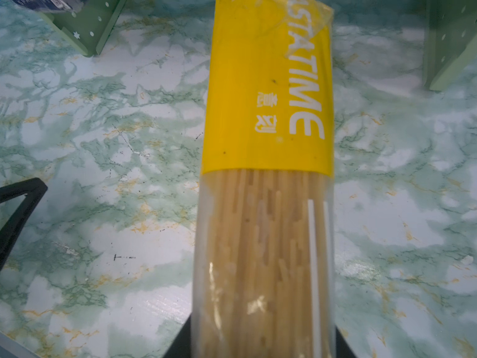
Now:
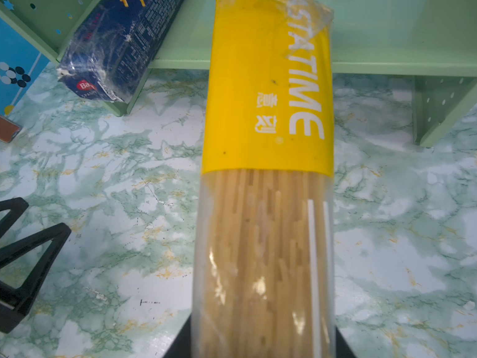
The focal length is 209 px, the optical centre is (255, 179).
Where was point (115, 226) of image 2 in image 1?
[86, 178]
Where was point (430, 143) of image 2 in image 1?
[440, 87]
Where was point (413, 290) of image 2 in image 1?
[408, 244]
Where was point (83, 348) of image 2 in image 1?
[54, 303]
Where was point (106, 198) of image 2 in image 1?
[75, 148]
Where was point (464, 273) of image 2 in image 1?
[464, 228]
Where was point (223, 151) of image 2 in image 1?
moved
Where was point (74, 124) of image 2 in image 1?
[37, 66]
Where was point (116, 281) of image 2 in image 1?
[87, 236]
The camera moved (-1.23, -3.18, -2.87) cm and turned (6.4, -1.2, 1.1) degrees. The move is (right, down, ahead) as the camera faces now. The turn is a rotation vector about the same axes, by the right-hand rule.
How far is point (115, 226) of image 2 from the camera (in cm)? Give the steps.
In image 1: (86, 178)
Lens distortion: small
Corrected for the turn = (86, 178) rotated by (-6.4, 1.2, -1.1) degrees = (92, 204)
Shift in x = 92 - 115 = -23 px
Pixels from centre = 92 - 255 = -163 px
Depth = (focal length * move right - pixels from centre * move ahead) / shift = (209 * (-1.23) - (-163) * (-2.87)) / (-23) = (-257.07 - 467.81) / (-23) = -724.88 / (-23) = 31.5 cm
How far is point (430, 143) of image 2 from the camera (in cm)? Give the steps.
In image 1: (440, 87)
Lens distortion: small, but non-square pixels can throw off triangulation
Depth by eye: about 25.2 cm
